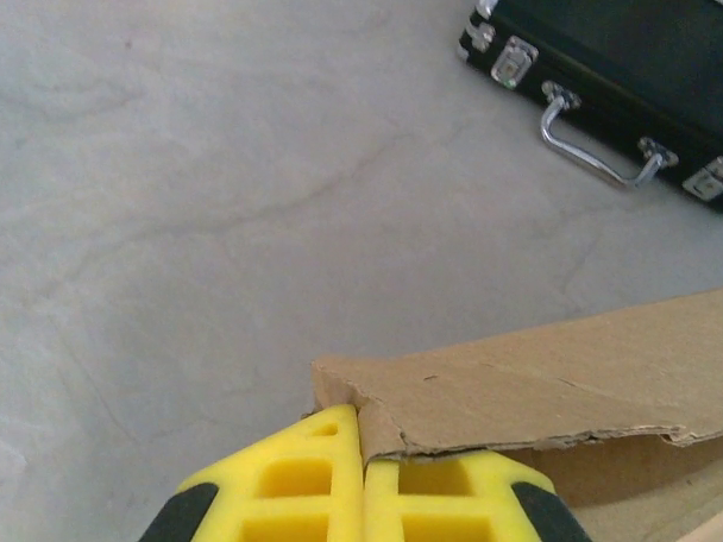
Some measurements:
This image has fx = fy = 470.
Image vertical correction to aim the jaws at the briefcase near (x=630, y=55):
up
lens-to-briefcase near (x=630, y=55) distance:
38 cm
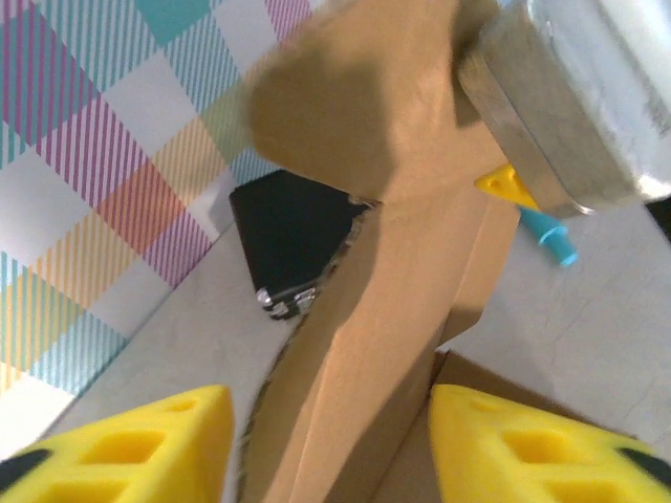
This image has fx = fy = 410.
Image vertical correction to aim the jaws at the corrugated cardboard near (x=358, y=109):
up
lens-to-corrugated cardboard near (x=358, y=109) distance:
7 cm
